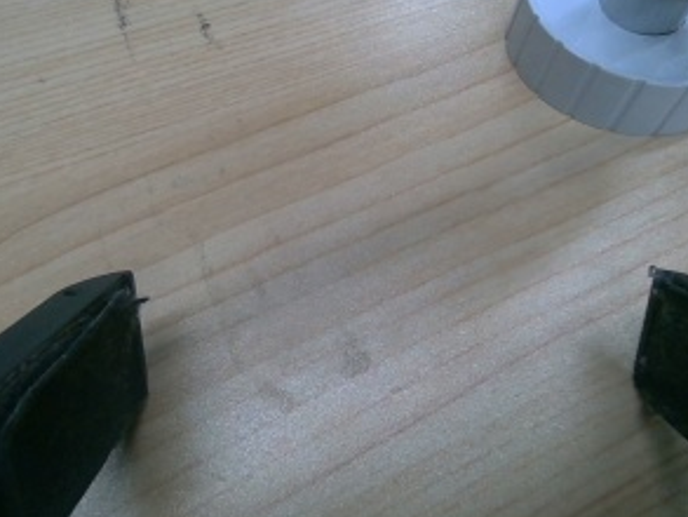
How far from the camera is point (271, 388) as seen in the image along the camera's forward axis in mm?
93

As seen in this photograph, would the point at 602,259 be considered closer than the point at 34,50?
Yes

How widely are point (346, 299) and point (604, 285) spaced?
0.172 feet

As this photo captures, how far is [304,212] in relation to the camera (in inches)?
4.35

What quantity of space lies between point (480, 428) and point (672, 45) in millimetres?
98

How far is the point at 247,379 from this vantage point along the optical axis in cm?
9.4

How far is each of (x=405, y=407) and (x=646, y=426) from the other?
0.043m

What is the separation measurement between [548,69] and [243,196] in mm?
78

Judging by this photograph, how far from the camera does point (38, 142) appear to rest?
4.65 inches

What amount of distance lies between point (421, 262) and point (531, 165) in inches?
1.45

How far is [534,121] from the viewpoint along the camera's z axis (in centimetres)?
12.3

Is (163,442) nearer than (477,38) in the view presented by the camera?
Yes

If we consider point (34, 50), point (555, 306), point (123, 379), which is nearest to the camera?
point (123, 379)

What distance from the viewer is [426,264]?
0.345 feet

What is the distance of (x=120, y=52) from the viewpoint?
0.132 meters

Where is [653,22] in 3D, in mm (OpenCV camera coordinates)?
(71, -54, 117)

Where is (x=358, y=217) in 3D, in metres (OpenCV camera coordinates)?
(0.003, -0.009, 0.110)

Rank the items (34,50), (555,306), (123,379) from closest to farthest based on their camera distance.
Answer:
(123,379) < (555,306) < (34,50)

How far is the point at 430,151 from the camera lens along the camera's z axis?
11.9 cm

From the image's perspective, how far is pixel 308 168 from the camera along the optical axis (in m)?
0.116

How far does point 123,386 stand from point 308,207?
5.3 centimetres

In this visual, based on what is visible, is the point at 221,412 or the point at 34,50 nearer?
the point at 221,412

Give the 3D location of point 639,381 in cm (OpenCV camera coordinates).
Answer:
(5.4, 2.3, 9.3)
